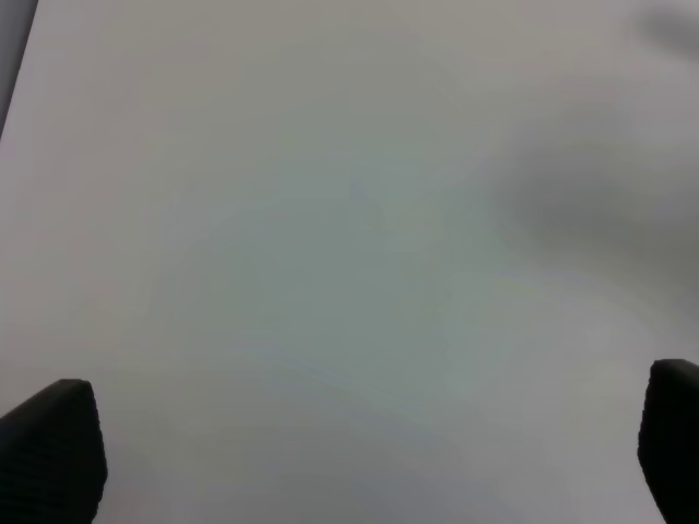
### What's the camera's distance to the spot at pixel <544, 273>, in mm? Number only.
439

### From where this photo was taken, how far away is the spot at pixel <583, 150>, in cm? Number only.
48.5

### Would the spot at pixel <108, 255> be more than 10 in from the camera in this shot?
Yep.

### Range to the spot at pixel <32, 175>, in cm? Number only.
48.9

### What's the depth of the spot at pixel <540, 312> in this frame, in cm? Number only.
42.6

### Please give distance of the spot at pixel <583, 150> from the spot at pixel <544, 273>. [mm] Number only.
108

